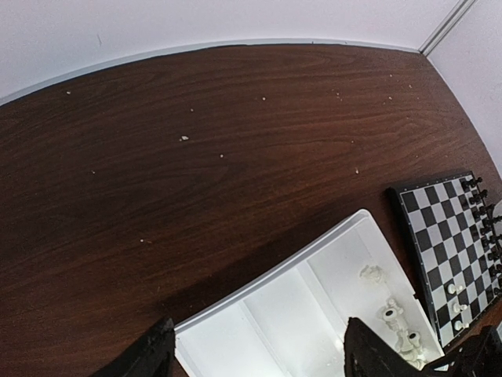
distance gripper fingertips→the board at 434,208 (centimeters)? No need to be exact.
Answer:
41 cm.
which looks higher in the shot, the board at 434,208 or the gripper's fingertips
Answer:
The board at 434,208.
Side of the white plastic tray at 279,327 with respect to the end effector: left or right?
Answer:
Right.
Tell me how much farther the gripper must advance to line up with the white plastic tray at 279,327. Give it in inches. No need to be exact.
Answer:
5 in.
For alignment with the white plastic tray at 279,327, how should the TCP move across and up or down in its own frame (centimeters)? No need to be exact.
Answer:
Right 2 cm, then down 16 cm.
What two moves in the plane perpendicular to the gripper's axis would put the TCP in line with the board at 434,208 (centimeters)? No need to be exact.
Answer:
Right 29 cm, then down 9 cm.
